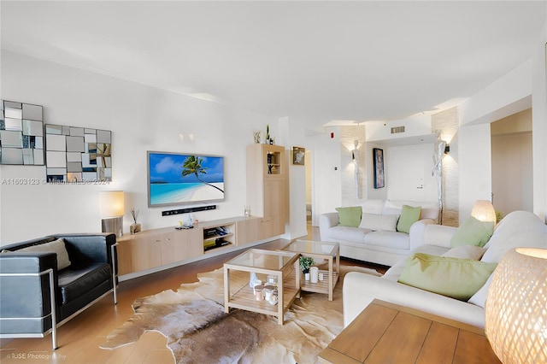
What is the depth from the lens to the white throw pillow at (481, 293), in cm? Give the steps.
Opposite edges: (492, 273), (480, 307)
Physical size across the view ~ 17.1 cm
Size in the image = sqrt((492 - 480)**2 + (307 - 273)**2) = 36 px
Focal length ~ 240 px
Depth = focal length * physical size / size in the image = 240 * 17.1 / 36 = 114.0 cm
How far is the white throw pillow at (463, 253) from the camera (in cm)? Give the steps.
Opposite edges: (441, 255), (485, 249)
Physical size across the view ~ 32.9 cm
Size in the image = sqrt((485 - 441)**2 + (255 - 249)**2) = 44 px
Depth = focal length * physical size / size in the image = 240 * 32.9 / 44 = 179.5 cm
